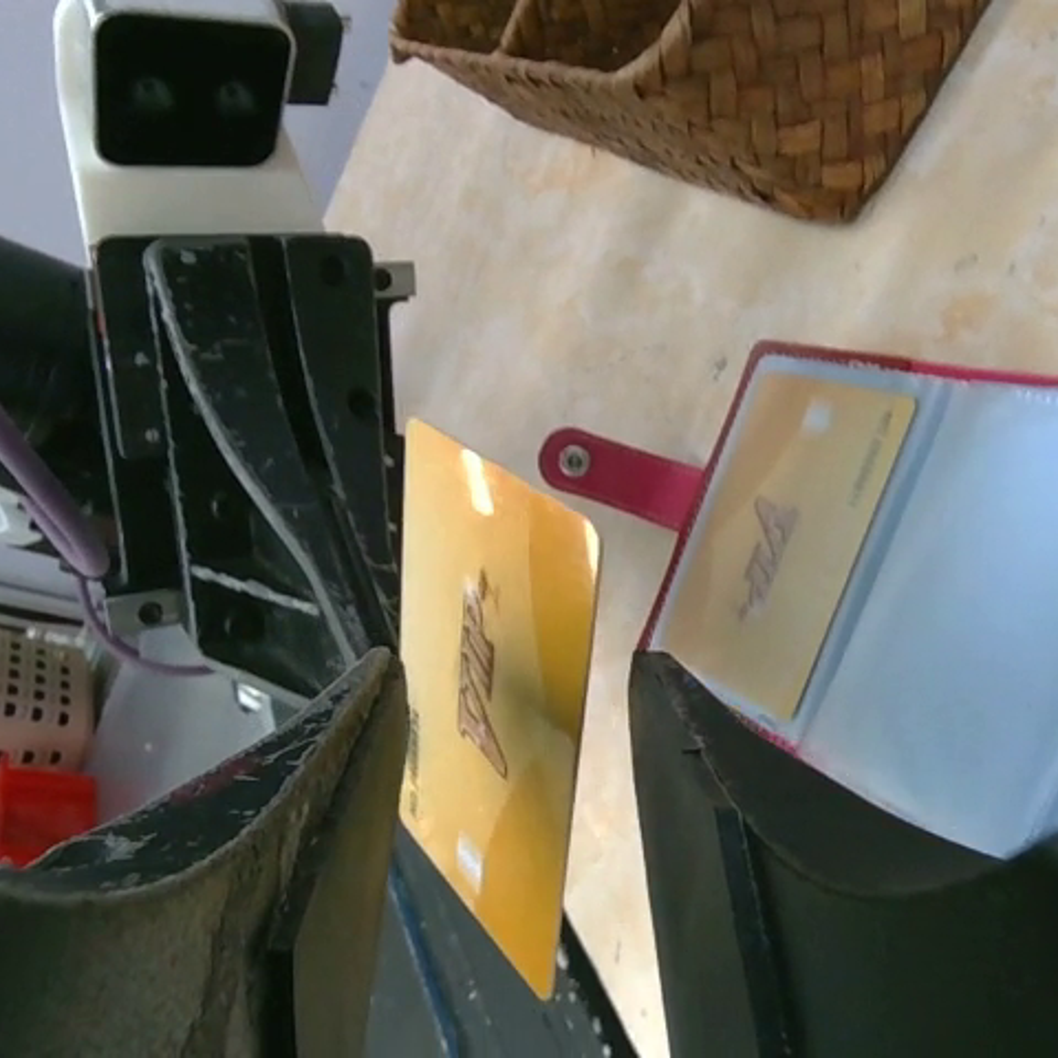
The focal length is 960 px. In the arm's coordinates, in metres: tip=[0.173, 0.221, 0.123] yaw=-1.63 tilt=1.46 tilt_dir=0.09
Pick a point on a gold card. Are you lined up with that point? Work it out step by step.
Gold card: pixel (497, 618)
Spot straight below the gripper: (521, 666)
Error right in the image ≈ 0.002 m
Error up in the image ≈ 0.006 m
Image right, in the arm's axes = (cos(yaw), sin(yaw)) = (cos(-1.63), sin(-1.63)) = (-0.059, -0.998)
Image up, in the arm's axes = (-sin(yaw), cos(yaw)) = (0.998, -0.059)
Move = error right · image right + error up · image up = 0.002 · (-0.059, -0.998) + 0.006 · (0.998, -0.059) = (0.006, -0.002) m
New position = tip + move = (0.173, 0.221) + (0.006, -0.002) = (0.179, 0.219) m
Length of the move = √(0.006² + (-0.002)²) = 0.006 m
Lined up (within 0.02 m)? 0.006 < 0.02, so yes
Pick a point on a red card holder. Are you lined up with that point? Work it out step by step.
Red card holder: pixel (596, 468)
Spot straight below the gripper: (521, 666)
Error right in the image ≈ -0.080 m (as if seen from straight overhead; perspective puts the point's pixel right of the landing spot)
Error up in the image ≈ 0.113 m
Image right, in the arm's axes = (cos(yaw), sin(yaw)) = (cos(-1.63), sin(-1.63)) = (-0.059, -0.998)
Image up, in the arm's axes = (-sin(yaw), cos(yaw)) = (0.998, -0.059)
Move = error right · image right + error up · image up = -0.080 · (-0.059, -0.998) + 0.113 · (0.998, -0.059) = (0.117, 0.073) m
New position = tip + move = (0.173, 0.221) + (0.117, 0.073) = (0.290, 0.294) m
Length of the move = √(0.117² + 0.073²) = 0.138 m
Lined up (within 0.02 m)? 0.138 ≥ 0.02, so no
